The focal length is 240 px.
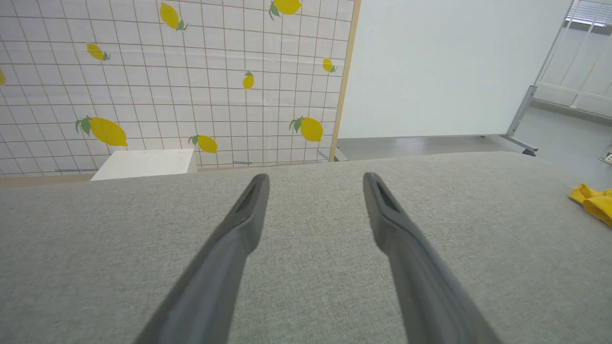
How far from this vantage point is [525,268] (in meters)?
0.183

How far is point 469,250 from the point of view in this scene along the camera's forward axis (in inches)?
7.64

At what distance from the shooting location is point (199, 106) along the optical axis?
0.668 m

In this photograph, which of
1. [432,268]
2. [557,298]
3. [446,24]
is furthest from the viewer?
[446,24]

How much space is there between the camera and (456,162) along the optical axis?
1.171 feet

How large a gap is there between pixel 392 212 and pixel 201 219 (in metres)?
0.167

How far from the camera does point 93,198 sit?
0.212 meters

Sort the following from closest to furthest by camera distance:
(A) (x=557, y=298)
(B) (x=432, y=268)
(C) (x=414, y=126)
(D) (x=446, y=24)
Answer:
(B) (x=432, y=268) → (A) (x=557, y=298) → (D) (x=446, y=24) → (C) (x=414, y=126)

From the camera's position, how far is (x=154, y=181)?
24.8cm

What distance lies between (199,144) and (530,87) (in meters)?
1.631

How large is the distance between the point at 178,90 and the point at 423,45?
2.993 feet

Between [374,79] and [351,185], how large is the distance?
2.662ft

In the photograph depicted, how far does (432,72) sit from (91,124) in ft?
4.008

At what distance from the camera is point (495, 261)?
0.609 ft

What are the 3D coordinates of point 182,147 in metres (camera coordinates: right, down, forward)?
(-0.379, -0.077, 0.720)

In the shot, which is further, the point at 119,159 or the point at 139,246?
the point at 119,159

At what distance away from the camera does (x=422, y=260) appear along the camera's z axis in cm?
6.5

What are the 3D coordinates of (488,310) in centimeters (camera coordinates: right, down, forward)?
(11.8, 9.0, 15.0)

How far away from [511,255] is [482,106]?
1.290 m

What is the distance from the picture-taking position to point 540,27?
1.010 m

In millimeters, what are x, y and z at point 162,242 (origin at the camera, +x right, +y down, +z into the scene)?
(-106, 52, 174)

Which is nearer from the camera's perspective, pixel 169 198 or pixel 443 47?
pixel 169 198

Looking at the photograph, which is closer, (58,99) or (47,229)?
(47,229)
